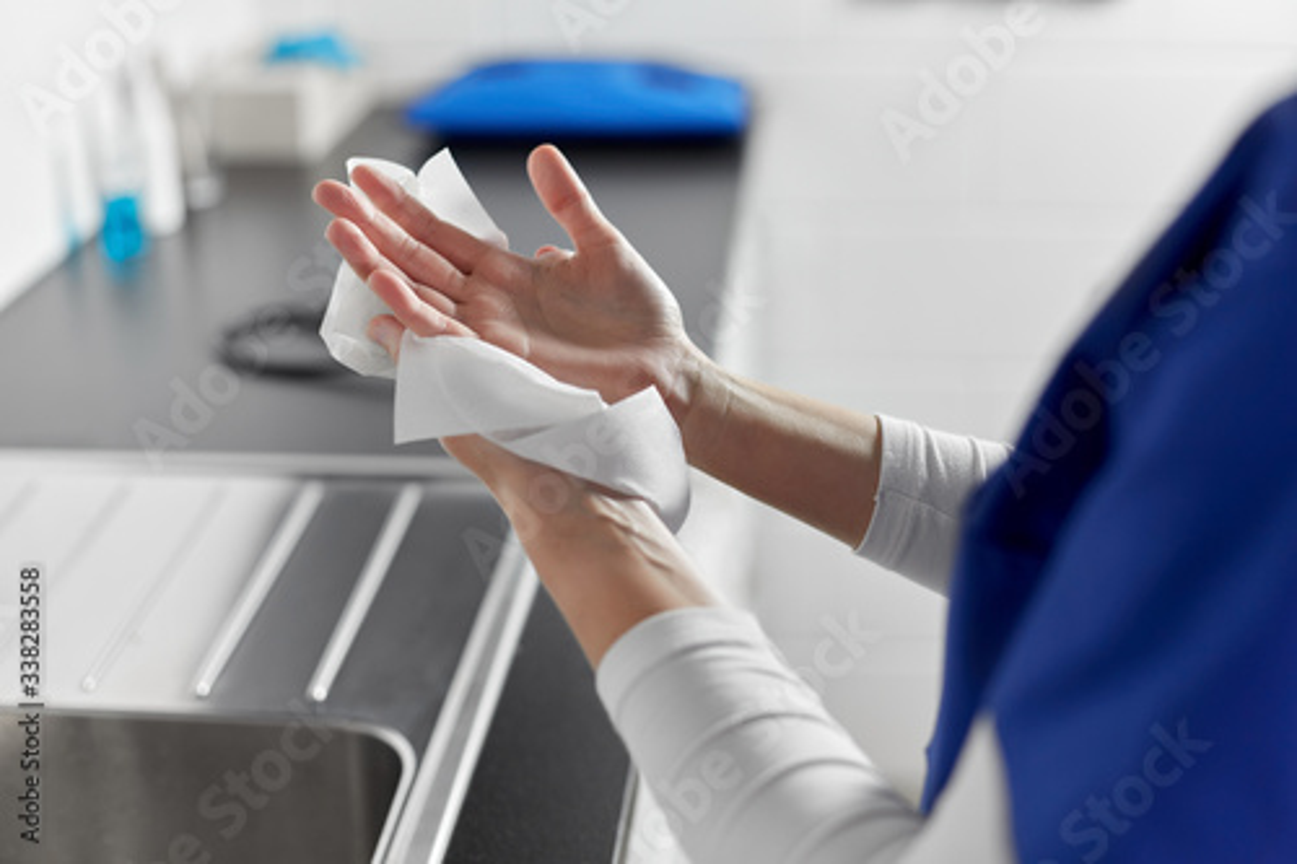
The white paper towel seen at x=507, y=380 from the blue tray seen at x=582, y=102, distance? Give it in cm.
About 108 centimetres.
